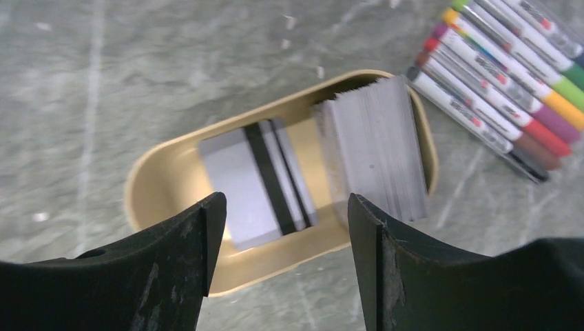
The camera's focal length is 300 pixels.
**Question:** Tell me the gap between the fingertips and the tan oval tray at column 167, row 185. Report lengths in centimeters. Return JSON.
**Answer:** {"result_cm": 10.6}

